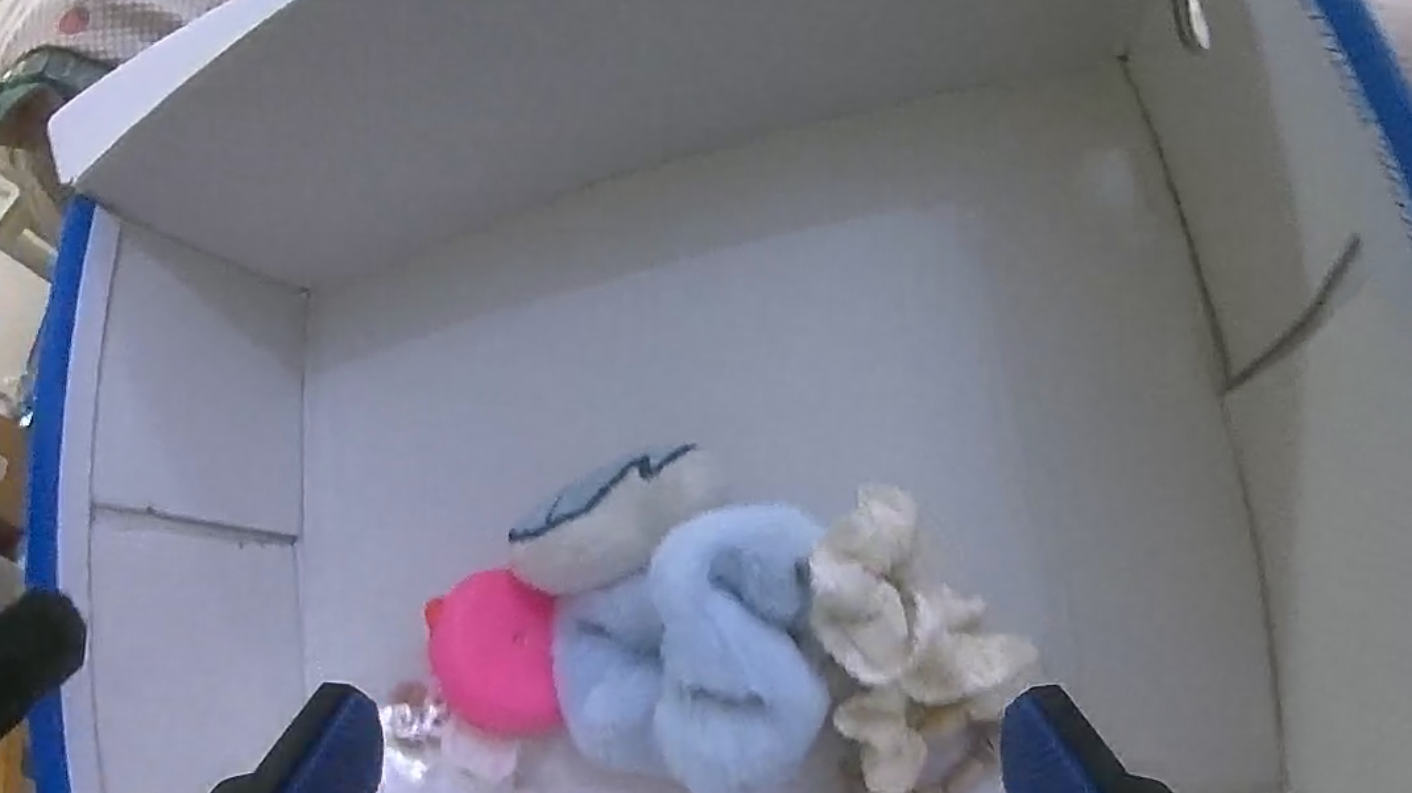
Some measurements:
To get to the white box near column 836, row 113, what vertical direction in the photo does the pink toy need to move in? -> up
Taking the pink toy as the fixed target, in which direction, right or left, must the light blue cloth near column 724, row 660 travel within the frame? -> left
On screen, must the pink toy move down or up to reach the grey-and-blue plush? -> up
